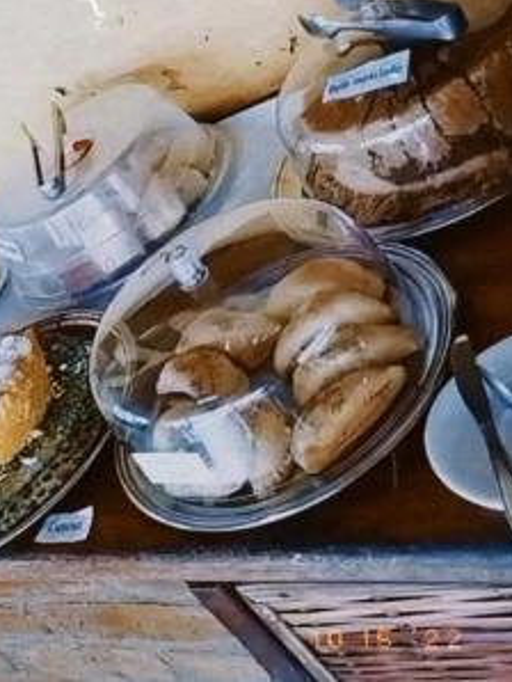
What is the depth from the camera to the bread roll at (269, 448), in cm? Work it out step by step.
Edges: (267, 400), (271, 493)
Physical span parallel to the image plane ~ 8.2 cm
Span in the image = sqrt((271 - 267)**2 + (493 - 400)**2) = 93 px
Focal length ~ 1250 px
Depth = focal length * physical span / span in the image = 1250 * 8.2 / 93 = 110.2 cm
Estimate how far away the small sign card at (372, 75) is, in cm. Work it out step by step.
Edges: (323, 91), (410, 64)
Physical span parallel to the image plane ~ 8.6 cm
Span in the image = sqrt((410 - 323)**2 + (91 - 64)**2) = 91 px
Depth = focal length * physical span / span in the image = 1250 * 8.6 / 91 = 118.1 cm
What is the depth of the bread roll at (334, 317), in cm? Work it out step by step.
Edges: (273, 366), (391, 306)
Physical span parallel to the image plane ~ 12.0 cm
Span in the image = sqrt((391 - 273)**2 + (366 - 306)**2) = 132 px
Depth = focal length * physical span / span in the image = 1250 * 12.0 / 132 = 113.6 cm
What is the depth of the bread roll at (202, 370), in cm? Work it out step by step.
Edges: (155, 386), (248, 376)
Physical span parallel to the image plane ~ 8.7 cm
Span in the image = sqrt((248 - 155)**2 + (386 - 376)**2) = 94 px
Depth = focal length * physical span / span in the image = 1250 * 8.7 / 94 = 115.7 cm
